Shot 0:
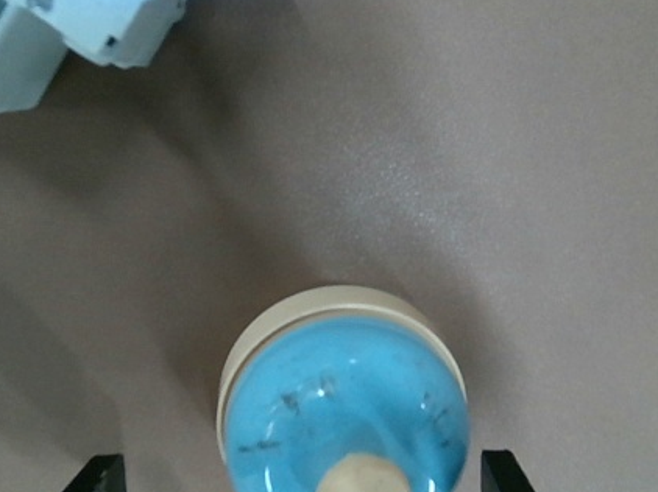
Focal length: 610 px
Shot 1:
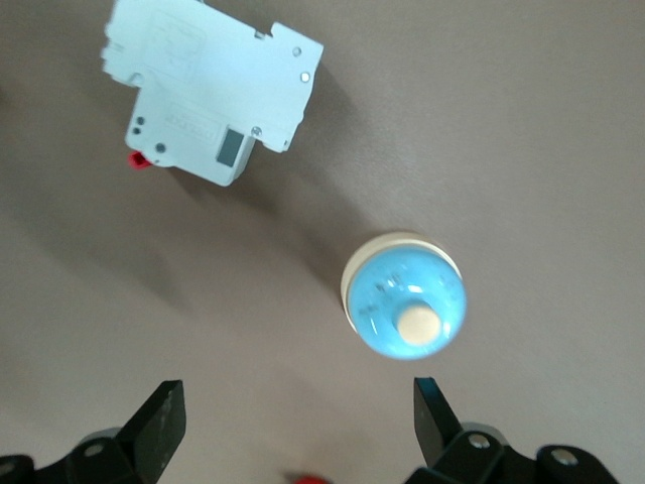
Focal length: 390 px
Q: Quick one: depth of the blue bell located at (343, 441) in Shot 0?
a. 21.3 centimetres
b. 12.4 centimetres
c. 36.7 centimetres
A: b
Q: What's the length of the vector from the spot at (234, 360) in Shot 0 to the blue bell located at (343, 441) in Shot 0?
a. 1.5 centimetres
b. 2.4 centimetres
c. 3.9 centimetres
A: c
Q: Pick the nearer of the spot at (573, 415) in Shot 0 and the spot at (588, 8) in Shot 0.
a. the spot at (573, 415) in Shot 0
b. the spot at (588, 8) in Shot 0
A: b
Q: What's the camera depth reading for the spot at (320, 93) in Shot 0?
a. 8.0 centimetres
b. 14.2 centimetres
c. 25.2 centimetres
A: b
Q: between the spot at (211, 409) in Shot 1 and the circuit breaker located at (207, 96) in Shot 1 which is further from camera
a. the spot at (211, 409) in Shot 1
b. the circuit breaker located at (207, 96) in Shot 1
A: a
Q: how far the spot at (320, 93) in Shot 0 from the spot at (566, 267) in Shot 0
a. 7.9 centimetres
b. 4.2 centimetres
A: a
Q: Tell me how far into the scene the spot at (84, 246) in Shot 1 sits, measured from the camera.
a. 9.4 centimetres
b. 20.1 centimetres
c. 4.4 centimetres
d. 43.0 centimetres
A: b
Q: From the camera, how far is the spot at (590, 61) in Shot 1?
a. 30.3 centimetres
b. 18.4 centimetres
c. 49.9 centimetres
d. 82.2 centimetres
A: b
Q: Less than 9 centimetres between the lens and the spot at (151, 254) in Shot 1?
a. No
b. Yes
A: a
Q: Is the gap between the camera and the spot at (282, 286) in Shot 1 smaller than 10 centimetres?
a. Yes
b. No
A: b
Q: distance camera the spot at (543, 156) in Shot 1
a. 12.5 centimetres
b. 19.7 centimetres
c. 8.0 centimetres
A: b
